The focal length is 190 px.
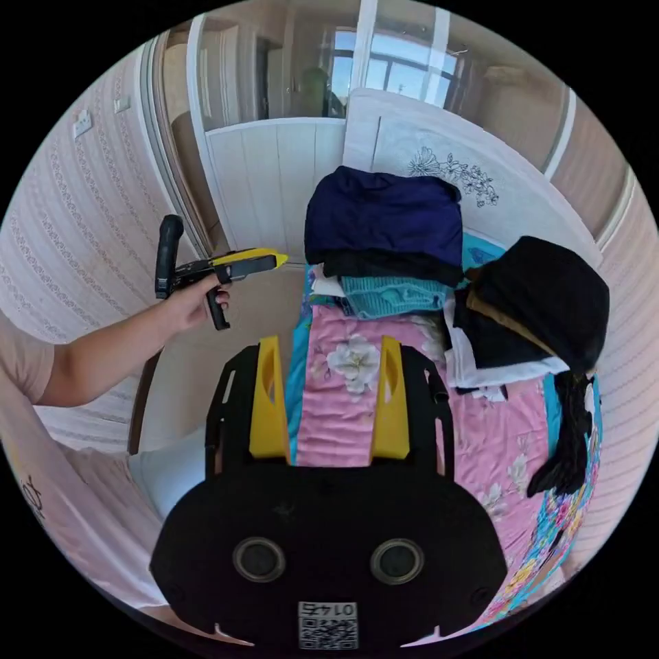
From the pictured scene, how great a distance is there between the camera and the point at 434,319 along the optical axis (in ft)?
1.259

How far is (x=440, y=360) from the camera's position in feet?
1.130

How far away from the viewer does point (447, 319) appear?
0.375 meters
